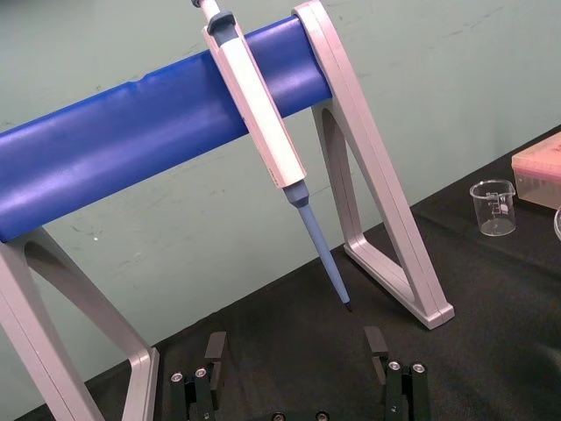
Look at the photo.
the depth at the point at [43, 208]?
Estimated at 24.5cm.

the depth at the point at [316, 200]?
Estimated at 71.9cm.

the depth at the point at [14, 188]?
Estimated at 24.4cm.

